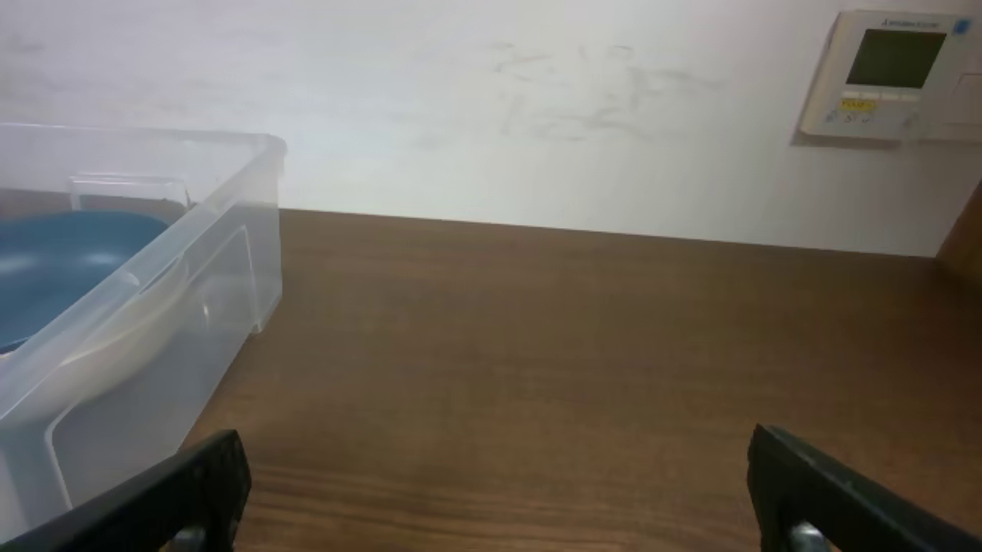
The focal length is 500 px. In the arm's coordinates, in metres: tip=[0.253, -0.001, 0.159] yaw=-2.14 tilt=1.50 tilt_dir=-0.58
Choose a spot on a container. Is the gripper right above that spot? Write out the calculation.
Container: at (111, 377)
Going straight down, the gripper lands: below the image
Gap right in the image ≈ -0.163 m
Gap up in the image ≈ 0.103 m
Image right, in the arm's axes = (cos(yaw), sin(yaw)) = (cos(-2.14), sin(-2.14)) = (-0.539, -0.842)
Image up, in the arm's axes = (-sin(yaw), cos(yaw)) = (0.842, -0.539)
Move = gap right × image right + gap up × image up = -0.163 × (-0.539, -0.842) + 0.103 × (0.842, -0.539) = (0.175, 0.082) m
Goal = tip + move = (0.253, -0.001) + (0.175, 0.082) = (0.428, 0.081) m
Distance to move = √(0.175² + 0.082²) = 0.193 m
Lined up (within 0.02 m)? 0.193 ≥ 0.02, so no
